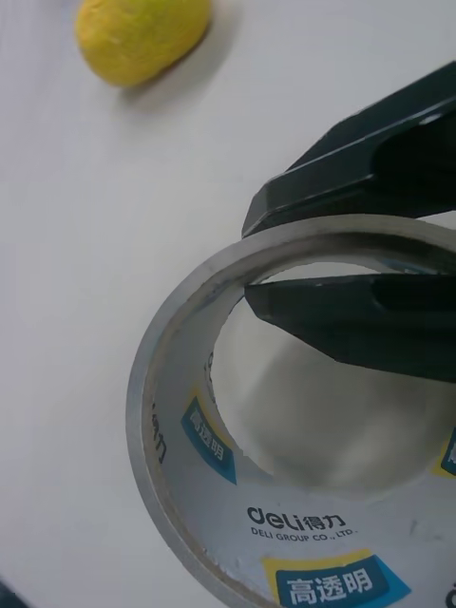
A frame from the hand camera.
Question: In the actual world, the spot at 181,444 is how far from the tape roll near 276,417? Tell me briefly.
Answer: 4.4 cm

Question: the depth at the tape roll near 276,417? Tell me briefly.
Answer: I'd estimate 12.6 cm.

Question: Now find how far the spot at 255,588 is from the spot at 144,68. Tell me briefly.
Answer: ~21.4 cm

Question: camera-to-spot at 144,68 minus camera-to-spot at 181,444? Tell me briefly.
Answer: The spot at 144,68 sits 9.6 cm further back.

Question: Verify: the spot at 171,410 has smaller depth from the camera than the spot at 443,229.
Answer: no

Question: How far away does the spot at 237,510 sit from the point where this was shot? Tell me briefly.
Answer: It's about 9.3 cm away.

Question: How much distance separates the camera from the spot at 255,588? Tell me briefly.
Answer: It's 7.8 cm away.

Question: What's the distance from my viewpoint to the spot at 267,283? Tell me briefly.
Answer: Close to 7.5 cm.

